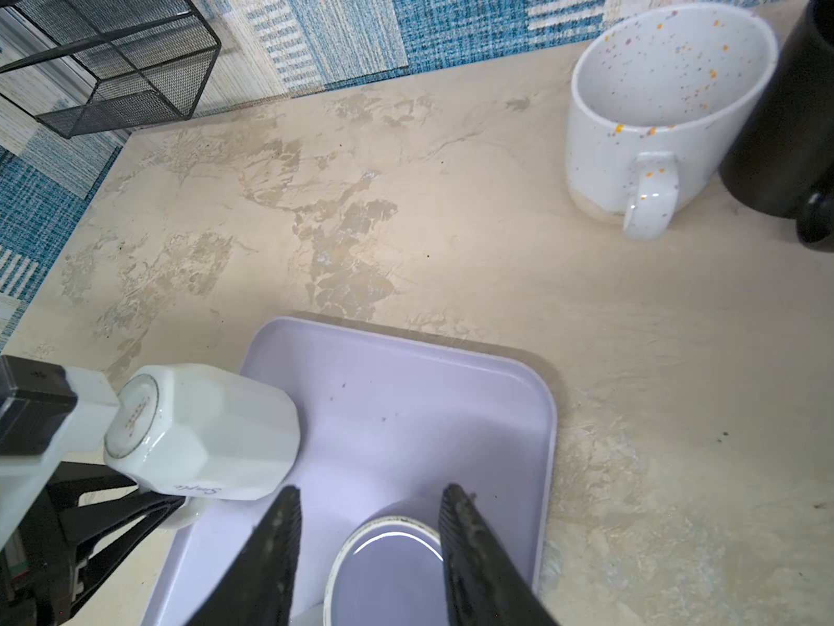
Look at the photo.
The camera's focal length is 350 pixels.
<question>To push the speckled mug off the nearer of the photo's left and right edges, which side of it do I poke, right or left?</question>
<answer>Left</answer>
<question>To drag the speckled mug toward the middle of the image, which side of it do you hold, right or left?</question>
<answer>Left</answer>
